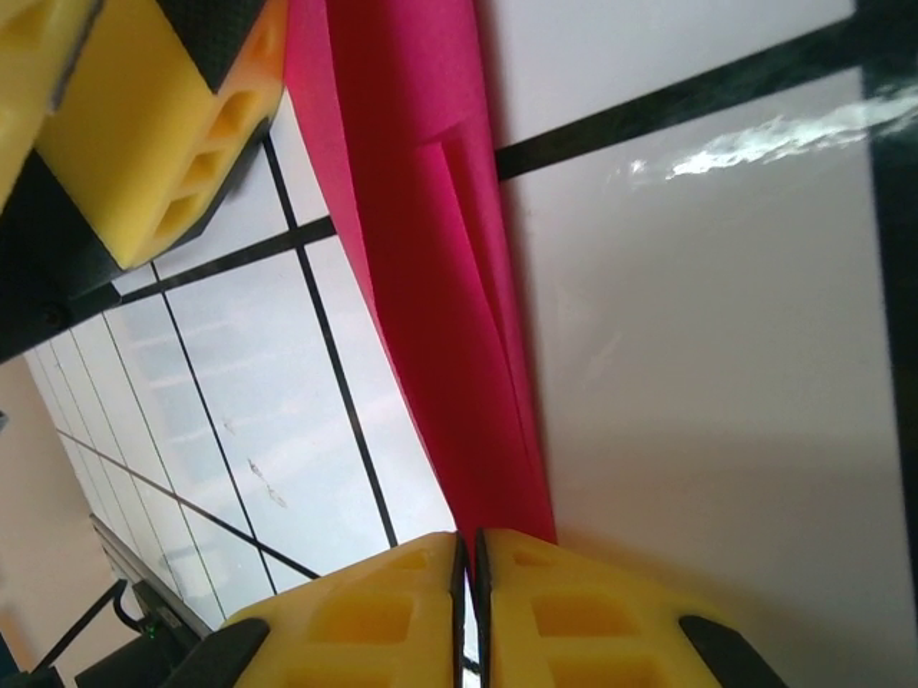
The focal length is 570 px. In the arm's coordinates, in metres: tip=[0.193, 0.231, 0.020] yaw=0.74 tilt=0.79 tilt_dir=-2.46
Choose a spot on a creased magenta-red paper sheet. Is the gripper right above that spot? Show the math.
Creased magenta-red paper sheet: at (383, 72)
Going straight down, the gripper lands at: (513, 526)
Gap right in the image ≈ -0.019 m
Gap up in the image ≈ 0.073 m
Image right, in the arm's axes = (cos(yaw), sin(yaw)) = (cos(0.74), sin(0.74)) = (0.738, 0.674)
Image up, in the arm's axes = (-sin(yaw), cos(yaw)) = (-0.674, 0.738)
Move = gap right × image right + gap up × image up = -0.019 × (0.738, 0.674) + 0.073 × (-0.674, 0.738) = (-0.063, 0.041) m
Target = tip + move = (0.193, 0.231) + (-0.063, 0.041) = (0.130, 0.272) m
Distance to move = √((-0.063)² + 0.041²) = 0.075 m
Lined up (within 0.02 m)? 0.075 ≥ 0.02, so no
